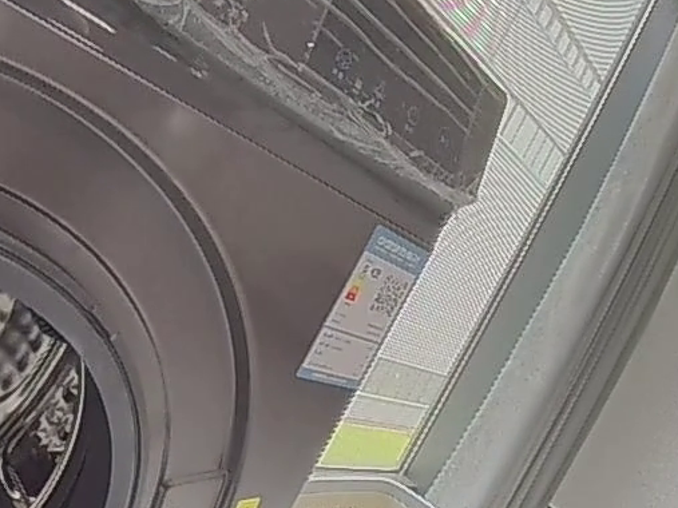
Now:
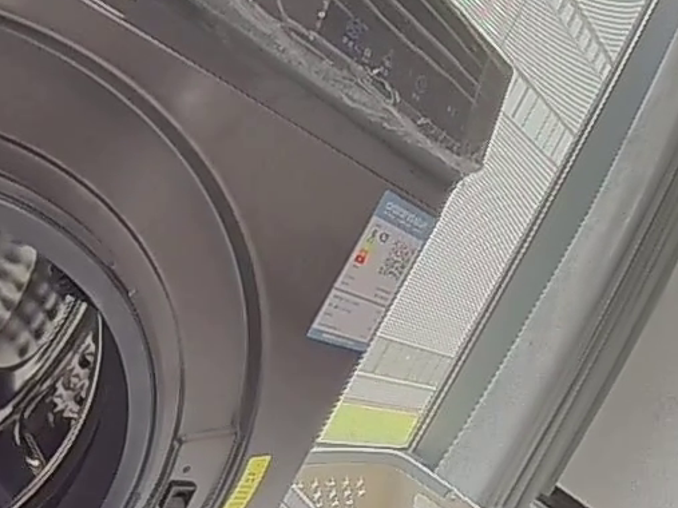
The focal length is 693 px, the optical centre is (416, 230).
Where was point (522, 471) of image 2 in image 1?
[514, 493]
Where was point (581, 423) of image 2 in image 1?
[573, 442]
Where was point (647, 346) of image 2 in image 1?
[640, 365]
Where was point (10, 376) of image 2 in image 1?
out of view
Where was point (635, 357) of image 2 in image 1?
[628, 376]
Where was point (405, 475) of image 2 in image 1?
[397, 502]
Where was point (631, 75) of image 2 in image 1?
[621, 93]
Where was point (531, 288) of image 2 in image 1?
[522, 307]
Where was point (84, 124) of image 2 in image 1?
[63, 163]
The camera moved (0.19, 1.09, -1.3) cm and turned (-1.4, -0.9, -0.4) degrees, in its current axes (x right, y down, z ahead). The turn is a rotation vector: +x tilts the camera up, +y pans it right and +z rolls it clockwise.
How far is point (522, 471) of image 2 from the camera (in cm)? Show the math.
In image 1: (514, 493)
Lens distortion: too large to triangulate
Estimated depth ≈ 211.2 cm
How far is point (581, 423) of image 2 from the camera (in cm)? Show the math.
In image 1: (573, 442)
Lens distortion: too large to triangulate
Estimated depth ≈ 233.6 cm
